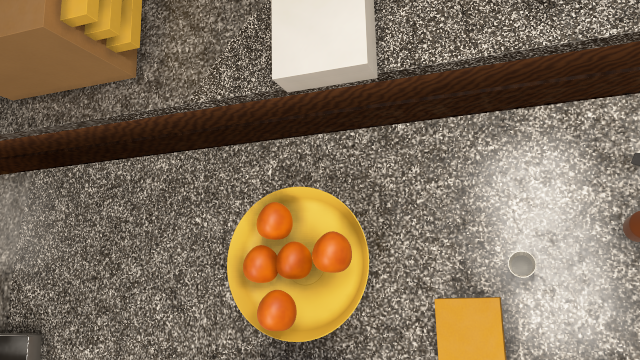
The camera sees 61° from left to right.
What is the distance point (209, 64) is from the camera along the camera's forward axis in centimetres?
189.0

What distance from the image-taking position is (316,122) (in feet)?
7.10

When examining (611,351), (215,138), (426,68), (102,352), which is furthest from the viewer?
(215,138)

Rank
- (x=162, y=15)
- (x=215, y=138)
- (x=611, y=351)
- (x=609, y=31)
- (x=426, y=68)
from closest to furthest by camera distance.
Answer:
(x=611, y=351) < (x=609, y=31) < (x=426, y=68) < (x=162, y=15) < (x=215, y=138)

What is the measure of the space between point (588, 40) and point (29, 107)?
2.01 metres

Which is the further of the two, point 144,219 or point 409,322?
point 144,219

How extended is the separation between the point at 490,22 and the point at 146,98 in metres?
1.20

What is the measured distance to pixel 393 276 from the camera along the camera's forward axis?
5.035 ft

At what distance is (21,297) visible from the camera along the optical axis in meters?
1.99

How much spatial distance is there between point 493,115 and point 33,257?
5.541ft

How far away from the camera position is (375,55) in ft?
5.42

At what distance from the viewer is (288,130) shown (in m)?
2.26

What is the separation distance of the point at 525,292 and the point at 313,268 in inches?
23.32

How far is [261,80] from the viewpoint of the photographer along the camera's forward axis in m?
1.80

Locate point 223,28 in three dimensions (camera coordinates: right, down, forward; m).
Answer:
(-0.339, -0.532, 1.898)

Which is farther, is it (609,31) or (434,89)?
(434,89)

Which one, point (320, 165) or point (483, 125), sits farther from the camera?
point (320, 165)

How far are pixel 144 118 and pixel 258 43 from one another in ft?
1.85

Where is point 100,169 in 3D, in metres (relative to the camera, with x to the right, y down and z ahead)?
(-0.800, -0.038, 1.971)

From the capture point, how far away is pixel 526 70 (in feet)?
5.57

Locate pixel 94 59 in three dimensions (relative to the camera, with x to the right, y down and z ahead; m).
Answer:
(-0.760, -0.406, 1.821)

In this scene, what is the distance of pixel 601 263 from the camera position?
4.468 ft

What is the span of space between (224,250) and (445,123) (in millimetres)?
793
